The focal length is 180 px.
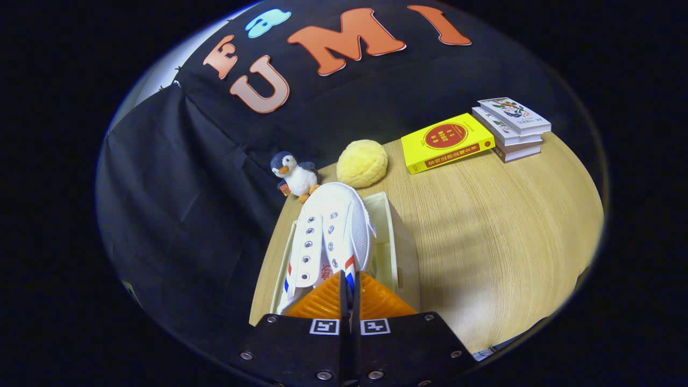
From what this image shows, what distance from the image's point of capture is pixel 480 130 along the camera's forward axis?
353mm

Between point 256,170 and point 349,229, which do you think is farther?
point 256,170

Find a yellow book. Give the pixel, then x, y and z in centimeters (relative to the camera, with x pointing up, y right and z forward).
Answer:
(446, 142), at (18.9, 27.1, 41.9)

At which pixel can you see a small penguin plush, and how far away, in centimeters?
(294, 174), 61.5 centimeters

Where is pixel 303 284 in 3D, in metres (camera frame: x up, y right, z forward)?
(-0.083, -0.040, 0.133)

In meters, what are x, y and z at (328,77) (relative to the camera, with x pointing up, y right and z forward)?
(0.554, -0.085, 0.523)

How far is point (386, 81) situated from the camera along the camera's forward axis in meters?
0.512

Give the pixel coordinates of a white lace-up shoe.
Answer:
(334,226)

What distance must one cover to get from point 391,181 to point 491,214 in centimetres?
30.7

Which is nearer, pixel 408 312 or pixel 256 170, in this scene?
pixel 408 312

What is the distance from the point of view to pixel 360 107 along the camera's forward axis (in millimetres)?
631

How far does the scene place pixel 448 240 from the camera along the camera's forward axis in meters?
0.304

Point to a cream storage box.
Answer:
(388, 242)

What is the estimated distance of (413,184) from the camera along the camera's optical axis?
1.513 feet

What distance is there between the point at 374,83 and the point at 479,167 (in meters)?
0.508

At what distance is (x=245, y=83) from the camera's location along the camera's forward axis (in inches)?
20.86

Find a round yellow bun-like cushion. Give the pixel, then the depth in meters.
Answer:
(362, 163), 0.474 meters

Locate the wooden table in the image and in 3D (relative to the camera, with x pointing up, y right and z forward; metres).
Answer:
(494, 236), at (-0.080, 0.279, 0.248)

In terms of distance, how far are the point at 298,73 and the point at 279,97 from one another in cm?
15.8

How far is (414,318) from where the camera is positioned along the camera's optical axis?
0.211ft

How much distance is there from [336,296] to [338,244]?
5.9cm

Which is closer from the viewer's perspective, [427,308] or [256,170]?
[427,308]

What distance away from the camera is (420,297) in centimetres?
25.3
